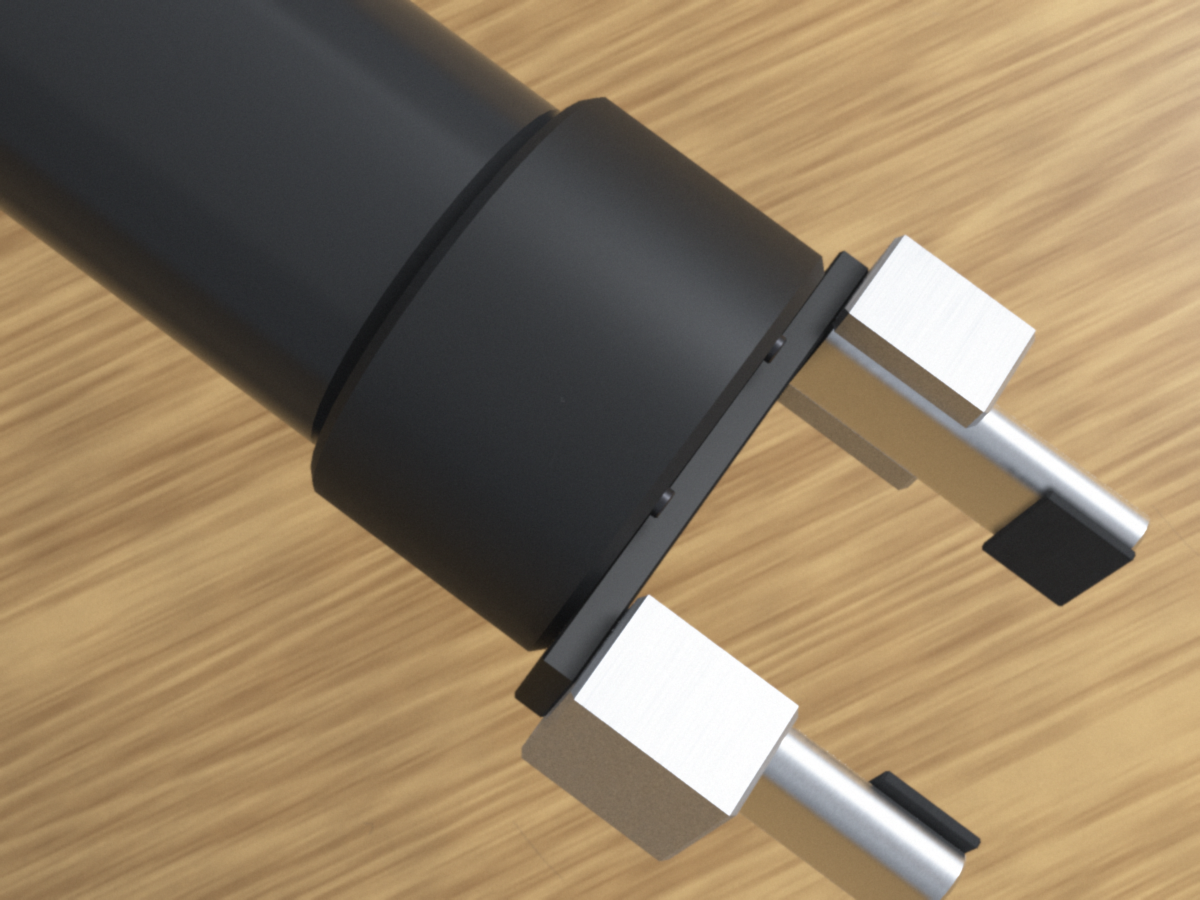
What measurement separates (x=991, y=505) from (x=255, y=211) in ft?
0.430

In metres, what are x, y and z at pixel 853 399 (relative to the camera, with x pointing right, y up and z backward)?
(0.043, 0.009, -0.295)

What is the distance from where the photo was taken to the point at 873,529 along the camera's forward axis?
0.504 m

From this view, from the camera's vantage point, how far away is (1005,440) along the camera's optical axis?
0.285 m

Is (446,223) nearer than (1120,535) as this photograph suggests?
Yes

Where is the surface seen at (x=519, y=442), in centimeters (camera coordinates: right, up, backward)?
(-1.1, 0.1, -24.4)

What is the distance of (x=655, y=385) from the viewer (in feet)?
0.795

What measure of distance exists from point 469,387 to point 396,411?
12 mm

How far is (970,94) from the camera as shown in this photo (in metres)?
0.524

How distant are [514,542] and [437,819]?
260 mm

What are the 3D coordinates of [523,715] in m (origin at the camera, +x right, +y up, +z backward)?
(-0.022, -0.075, -0.496)

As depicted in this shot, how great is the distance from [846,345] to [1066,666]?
0.800 feet

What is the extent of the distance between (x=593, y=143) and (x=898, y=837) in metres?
0.110

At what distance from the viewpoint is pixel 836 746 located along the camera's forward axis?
0.495 meters

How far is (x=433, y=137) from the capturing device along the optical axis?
0.831ft

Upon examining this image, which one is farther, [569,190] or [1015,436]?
[1015,436]

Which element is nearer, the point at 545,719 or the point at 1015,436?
the point at 545,719

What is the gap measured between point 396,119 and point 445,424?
4.5cm

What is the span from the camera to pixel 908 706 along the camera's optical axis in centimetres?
49.6

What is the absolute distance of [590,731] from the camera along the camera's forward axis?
24.7cm

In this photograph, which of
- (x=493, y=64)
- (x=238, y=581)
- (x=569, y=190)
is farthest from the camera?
(x=238, y=581)

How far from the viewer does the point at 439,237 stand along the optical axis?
0.823ft

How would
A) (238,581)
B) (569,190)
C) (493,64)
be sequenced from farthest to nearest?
(238,581), (493,64), (569,190)
